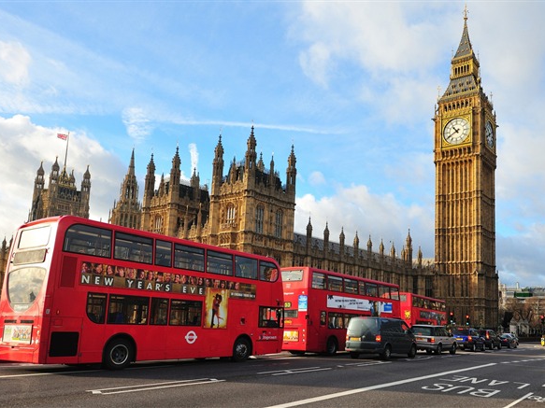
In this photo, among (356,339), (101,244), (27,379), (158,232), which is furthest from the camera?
(158,232)

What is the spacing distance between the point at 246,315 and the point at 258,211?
3783 centimetres

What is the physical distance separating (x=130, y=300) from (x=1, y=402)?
7.19m

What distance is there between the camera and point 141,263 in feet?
59.7

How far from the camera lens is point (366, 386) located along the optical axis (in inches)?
581

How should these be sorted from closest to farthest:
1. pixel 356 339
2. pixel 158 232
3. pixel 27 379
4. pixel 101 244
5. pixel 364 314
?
pixel 27 379 < pixel 101 244 < pixel 356 339 < pixel 364 314 < pixel 158 232

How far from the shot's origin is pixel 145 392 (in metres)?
12.3

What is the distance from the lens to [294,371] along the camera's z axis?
18.1 meters

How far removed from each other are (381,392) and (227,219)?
47961 mm

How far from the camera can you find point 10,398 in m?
11.1

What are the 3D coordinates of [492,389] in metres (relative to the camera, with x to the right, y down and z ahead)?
(6.35, 5.38, 15.25)

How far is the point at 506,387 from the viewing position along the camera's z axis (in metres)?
15.8

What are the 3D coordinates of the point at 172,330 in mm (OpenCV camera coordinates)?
(-3518, 4482, 19020)

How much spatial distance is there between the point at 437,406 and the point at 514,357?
24.2 metres

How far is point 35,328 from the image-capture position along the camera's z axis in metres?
15.5

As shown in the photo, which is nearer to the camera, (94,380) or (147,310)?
(94,380)

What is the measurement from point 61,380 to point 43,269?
3393mm

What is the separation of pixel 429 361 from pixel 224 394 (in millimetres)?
15856

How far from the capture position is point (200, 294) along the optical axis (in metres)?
20.2

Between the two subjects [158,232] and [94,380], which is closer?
[94,380]

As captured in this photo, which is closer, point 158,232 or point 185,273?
point 185,273

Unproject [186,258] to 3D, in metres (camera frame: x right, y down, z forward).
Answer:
(-3.16, 2.00, 19.87)

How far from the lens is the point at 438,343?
31569 millimetres
